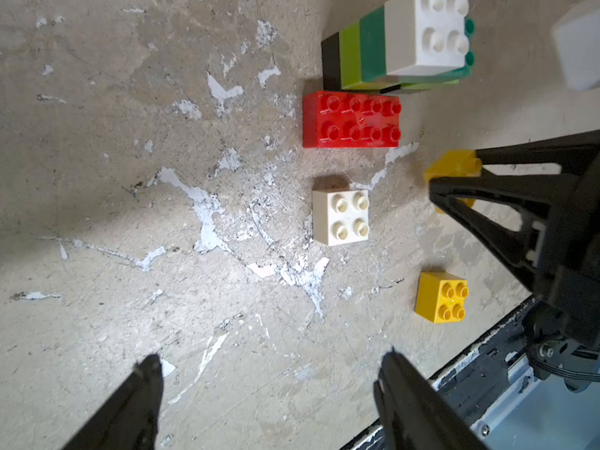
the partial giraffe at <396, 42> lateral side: right
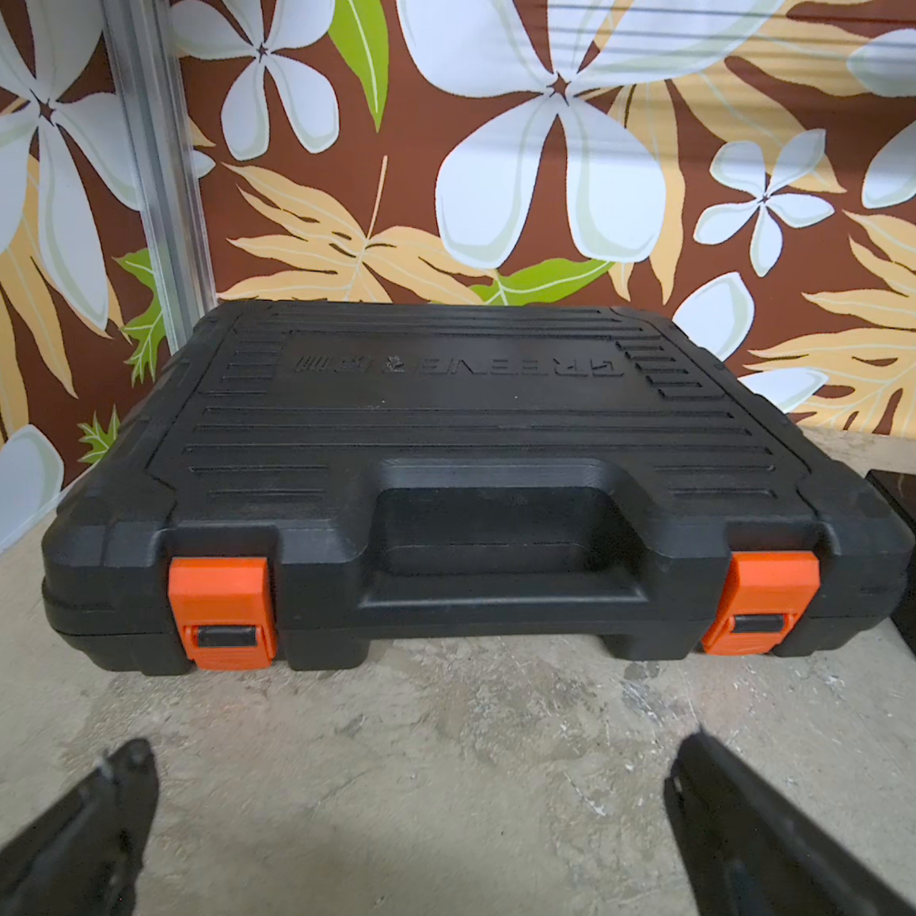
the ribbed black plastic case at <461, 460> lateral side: right
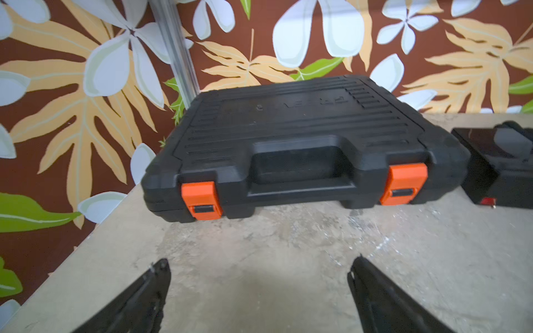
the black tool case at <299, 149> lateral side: right
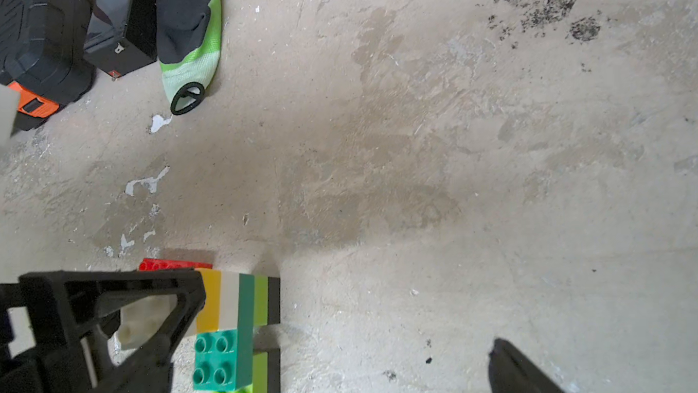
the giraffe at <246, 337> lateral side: left
